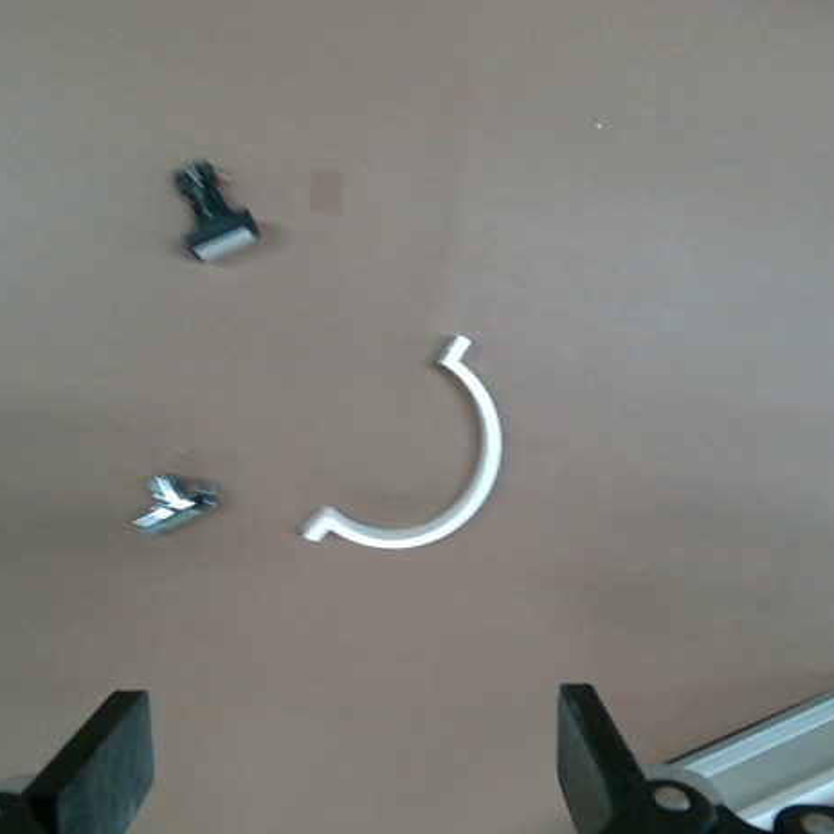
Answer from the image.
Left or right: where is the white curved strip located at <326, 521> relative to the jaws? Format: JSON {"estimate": "left"}
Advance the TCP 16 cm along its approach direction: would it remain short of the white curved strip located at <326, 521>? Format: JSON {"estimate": true}
